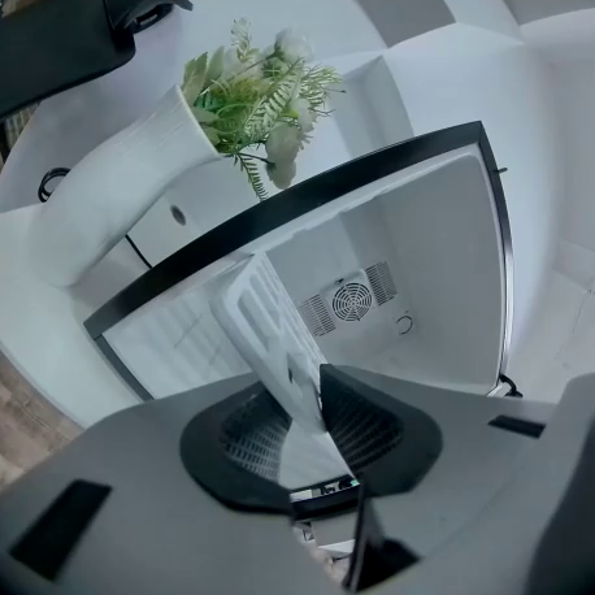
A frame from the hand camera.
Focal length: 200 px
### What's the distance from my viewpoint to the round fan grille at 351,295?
368 millimeters

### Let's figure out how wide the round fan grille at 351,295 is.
83 millimeters

